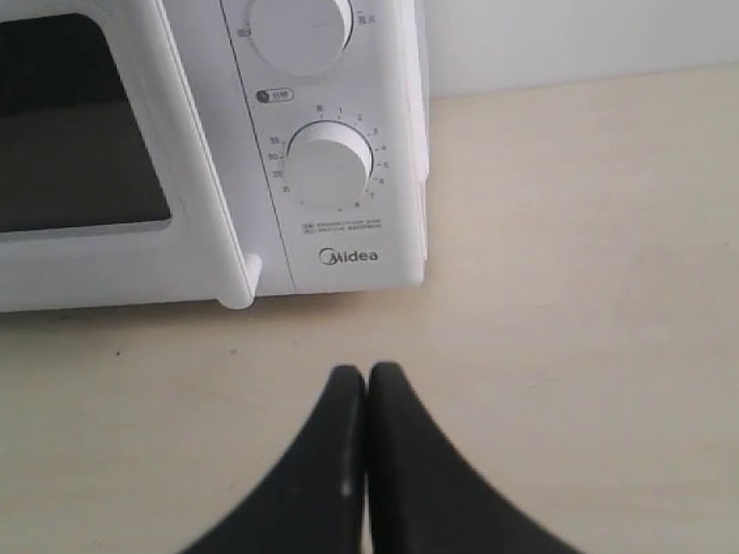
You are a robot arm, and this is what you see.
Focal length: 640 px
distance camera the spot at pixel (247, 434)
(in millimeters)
347 millimeters

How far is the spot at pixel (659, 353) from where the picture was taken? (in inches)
13.8 inches

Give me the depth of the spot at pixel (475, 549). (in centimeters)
6.5 centimeters

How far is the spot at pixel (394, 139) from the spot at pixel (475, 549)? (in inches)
11.1 inches

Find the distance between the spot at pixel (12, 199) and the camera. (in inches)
15.0 inches

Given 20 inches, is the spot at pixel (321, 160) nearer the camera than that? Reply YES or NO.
YES

